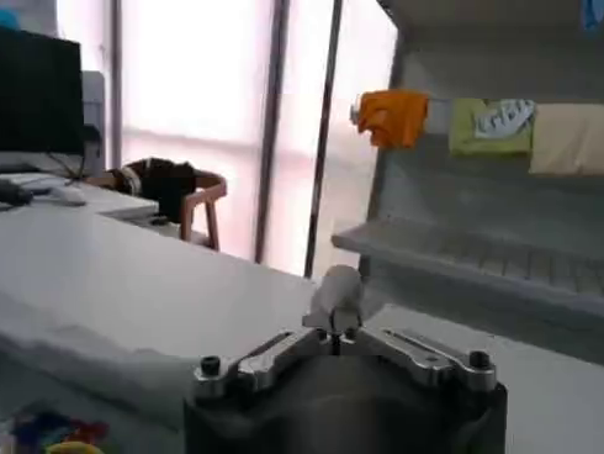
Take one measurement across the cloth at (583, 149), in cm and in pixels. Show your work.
Actual span ~ 15.2 cm
Opposite edges: (582, 174), (585, 105)
Span in the image = sqrt((585 - 582)**2 + (174 - 105)**2) = 69 px
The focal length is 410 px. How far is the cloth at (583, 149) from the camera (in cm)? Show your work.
Depth = focal length * actual span / span in the image = 410 * 15.2 / 69 = 90.3 cm
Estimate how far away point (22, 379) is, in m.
0.35
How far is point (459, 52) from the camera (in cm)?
134.2
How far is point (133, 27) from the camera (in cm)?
239.4
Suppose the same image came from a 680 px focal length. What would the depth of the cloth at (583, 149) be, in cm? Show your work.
Depth = focal length * actual span / span in the image = 680 * 15.2 / 69 = 149.8 cm
